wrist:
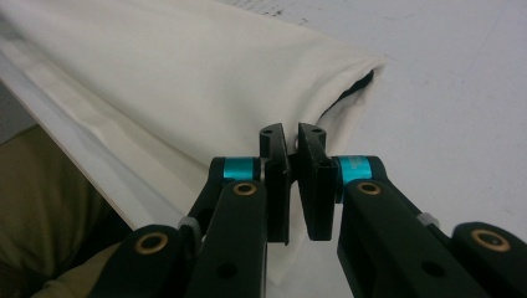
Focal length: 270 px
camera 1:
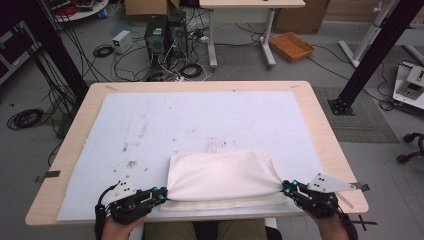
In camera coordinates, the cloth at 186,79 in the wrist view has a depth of 196mm.
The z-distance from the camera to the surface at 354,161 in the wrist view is 85mm.
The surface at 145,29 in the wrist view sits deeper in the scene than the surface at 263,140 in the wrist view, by 135mm.
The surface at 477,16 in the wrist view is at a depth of 282mm.
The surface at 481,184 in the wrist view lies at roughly 160mm from the camera.
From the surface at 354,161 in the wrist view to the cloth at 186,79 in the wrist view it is 149mm.
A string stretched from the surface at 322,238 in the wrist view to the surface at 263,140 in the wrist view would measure 39mm.
